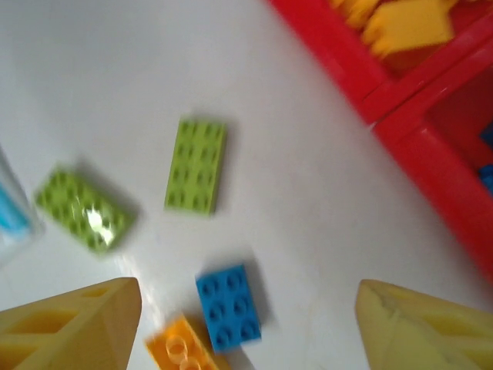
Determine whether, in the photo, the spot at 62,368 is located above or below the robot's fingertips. below
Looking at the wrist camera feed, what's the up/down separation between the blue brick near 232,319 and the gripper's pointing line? 9.0 centimeters down
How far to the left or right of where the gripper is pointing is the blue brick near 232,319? 1.0 centimeters left
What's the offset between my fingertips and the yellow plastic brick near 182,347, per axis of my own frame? 4.2 centimeters left, 10.4 centimeters down, 5.4 centimeters forward
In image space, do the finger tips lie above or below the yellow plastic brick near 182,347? above
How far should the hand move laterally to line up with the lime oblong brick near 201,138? 3.2 centimeters left
